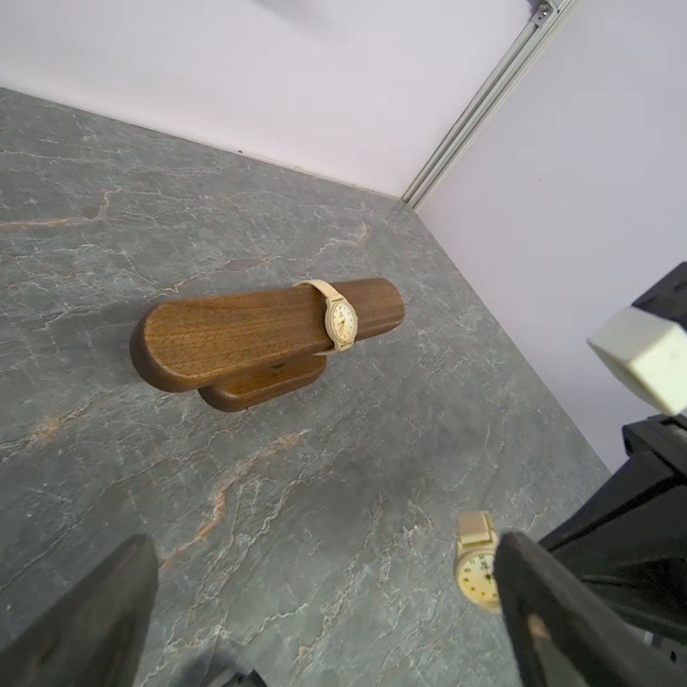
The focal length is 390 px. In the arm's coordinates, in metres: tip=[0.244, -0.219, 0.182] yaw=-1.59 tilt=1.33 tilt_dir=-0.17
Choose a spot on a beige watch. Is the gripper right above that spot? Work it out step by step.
Beige watch: at (476, 545)
Where the gripper would land: (151, 669)
Gap right in the image ≈ 0.095 m
Gap up in the image ≈ 0.029 m
Image right, in the arm's axes = (cos(yaw), sin(yaw)) = (cos(-1.59), sin(-1.59)) = (-0.019, -1.000)
Image up, in the arm's axes = (-sin(yaw), cos(yaw)) = (1.000, -0.019)
Move = gap right * image right + gap up * image up = 0.095 * (-0.019, -1.000) + 0.029 * (1.000, -0.019) = (0.027, -0.096) m
New position = tip + move = (0.244, -0.219) + (0.027, -0.096) = (0.271, -0.315) m
Length of the move = sqrt(0.027^2 + (-0.096)^2) = 0.100 m
Lined up (within 0.02 m)? 0.100 >= 0.02, so no
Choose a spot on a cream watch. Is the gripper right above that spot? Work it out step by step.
Cream watch: at (342, 323)
Where the gripper would land: (151, 669)
Gap right in the image ≈ 0.063 m
Gap up in the image ≈ 0.189 m
Image right, in the arm's axes = (cos(yaw), sin(yaw)) = (cos(-1.59), sin(-1.59)) = (-0.019, -1.000)
Image up, in the arm's axes = (-sin(yaw), cos(yaw)) = (1.000, -0.019)
Move = gap right * image right + gap up * image up = 0.063 * (-0.019, -1.000) + 0.189 * (1.000, -0.019) = (0.188, -0.067) m
New position = tip + move = (0.244, -0.219) + (0.188, -0.067) = (0.432, -0.286) m
Length of the move = sqrt(0.188^2 + (-0.067)^2) = 0.200 m
Lined up (within 0.02 m)? 0.200 >= 0.02, so no
